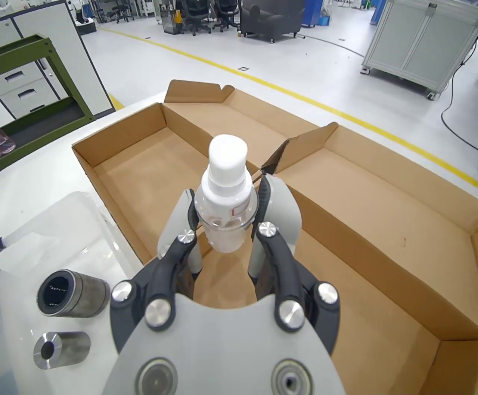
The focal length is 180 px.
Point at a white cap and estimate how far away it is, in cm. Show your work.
Pixel: (226, 170)
Opposite edges: (224, 196), (231, 135)
Apparent size = √((231 − 224)² + (196 − 135)²) = 61 px
Real size ≈ 2.8 cm
Depth = focal length × real size ÷ apparent size = 180 × 2.8 ÷ 61 = 8.3 cm
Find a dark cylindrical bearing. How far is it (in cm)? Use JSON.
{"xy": [82, 295], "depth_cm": 19.9}
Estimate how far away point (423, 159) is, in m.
1.11
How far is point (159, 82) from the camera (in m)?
1.90
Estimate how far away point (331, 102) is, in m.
1.53
